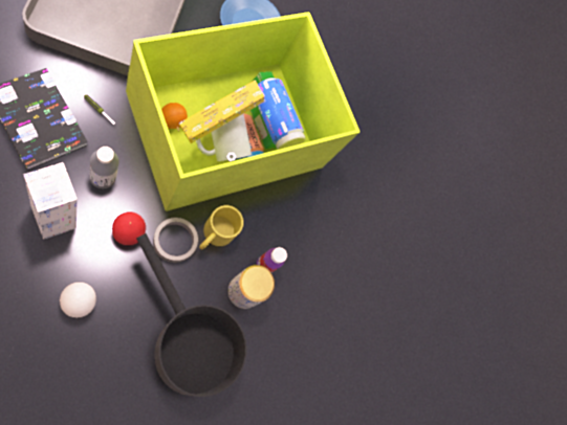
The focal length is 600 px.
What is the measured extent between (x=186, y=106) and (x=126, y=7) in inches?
11.39

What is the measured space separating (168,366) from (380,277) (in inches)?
20.88

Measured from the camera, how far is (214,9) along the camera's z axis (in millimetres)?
1505

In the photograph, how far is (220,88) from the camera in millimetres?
1443

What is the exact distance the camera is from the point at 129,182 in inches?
51.67

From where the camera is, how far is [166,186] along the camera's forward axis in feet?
4.105

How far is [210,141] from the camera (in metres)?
1.395

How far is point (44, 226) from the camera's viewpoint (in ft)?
3.748

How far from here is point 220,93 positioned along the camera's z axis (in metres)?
1.439

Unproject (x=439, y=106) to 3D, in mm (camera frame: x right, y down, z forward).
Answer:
(430, -293, 1640)

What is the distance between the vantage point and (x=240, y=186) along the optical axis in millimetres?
1354

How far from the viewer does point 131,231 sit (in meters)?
1.222

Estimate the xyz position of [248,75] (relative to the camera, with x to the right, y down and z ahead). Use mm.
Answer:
(-86, -341, 1478)

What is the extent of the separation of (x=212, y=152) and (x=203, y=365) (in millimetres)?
444

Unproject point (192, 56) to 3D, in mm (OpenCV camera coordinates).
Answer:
(-202, -346, 1306)
